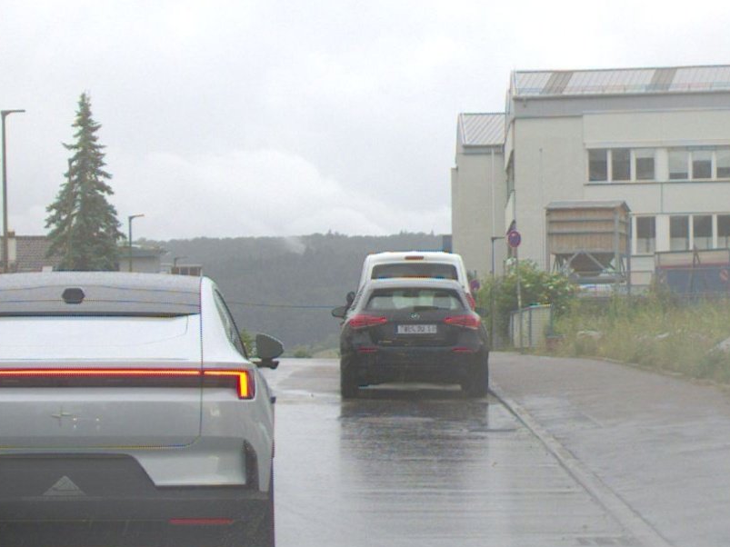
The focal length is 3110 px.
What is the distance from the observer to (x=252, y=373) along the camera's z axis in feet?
47.2

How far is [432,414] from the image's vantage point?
1453 inches

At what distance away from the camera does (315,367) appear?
14248 mm

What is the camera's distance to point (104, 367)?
14.0 meters

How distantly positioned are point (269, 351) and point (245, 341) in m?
2.18

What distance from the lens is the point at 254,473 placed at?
14.3 meters

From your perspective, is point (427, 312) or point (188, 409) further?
point (427, 312)

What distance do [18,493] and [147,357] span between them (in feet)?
2.77

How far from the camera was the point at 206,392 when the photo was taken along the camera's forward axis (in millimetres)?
14263

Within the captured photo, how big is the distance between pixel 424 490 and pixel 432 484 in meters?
0.13

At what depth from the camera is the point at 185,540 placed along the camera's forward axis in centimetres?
1421

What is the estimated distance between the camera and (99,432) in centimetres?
1412

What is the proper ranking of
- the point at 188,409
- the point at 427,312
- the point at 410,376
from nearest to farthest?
the point at 188,409 < the point at 427,312 < the point at 410,376

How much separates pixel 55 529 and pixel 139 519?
38 centimetres

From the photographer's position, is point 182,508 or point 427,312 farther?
point 427,312

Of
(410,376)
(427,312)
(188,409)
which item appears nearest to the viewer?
(188,409)

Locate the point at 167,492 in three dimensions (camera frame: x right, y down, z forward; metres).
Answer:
(-0.89, 0.99, 14.10)

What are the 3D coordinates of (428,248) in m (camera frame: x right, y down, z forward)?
(0.89, -0.35, 43.51)

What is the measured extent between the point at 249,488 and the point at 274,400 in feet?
1.43

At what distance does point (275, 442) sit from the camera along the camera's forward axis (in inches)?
570

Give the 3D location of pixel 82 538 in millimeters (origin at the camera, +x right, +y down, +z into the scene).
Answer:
(-1290, 1204, 14220)

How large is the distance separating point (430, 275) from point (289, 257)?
2309cm

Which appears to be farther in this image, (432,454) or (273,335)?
(432,454)
